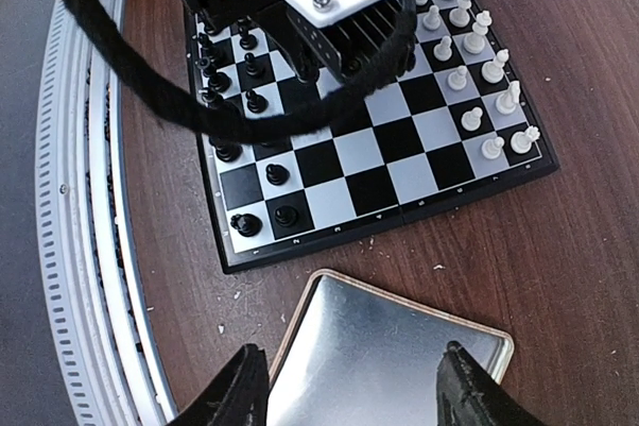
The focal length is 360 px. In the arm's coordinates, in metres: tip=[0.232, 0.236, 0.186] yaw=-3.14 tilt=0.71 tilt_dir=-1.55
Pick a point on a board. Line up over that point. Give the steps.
Board: pixel (397, 165)
Spot straight below the gripper: (353, 308)
Error right in the picture: about 0.035 m
Error up in the picture: about 0.106 m
Picture right, in the arm's axes = (cos(yaw), sin(yaw)) = (cos(-3.14), sin(-3.14)) = (-1.000, -0.002)
Picture up, in the arm's axes = (-sin(yaw), cos(yaw)) = (0.002, -1.000)
Move = error right * picture right + error up * picture up = 0.035 * (-1.000, -0.002) + 0.106 * (0.002, -1.000) = (-0.035, -0.106) m
New position = tip + move = (0.232, 0.236) + (-0.035, -0.106) = (0.197, 0.130) m
Length of the move = sqrt((-0.035)^2 + (-0.106)^2) = 0.112 m
Lined up to begin with (within 0.02 m)? 0.112 >= 0.02, so no
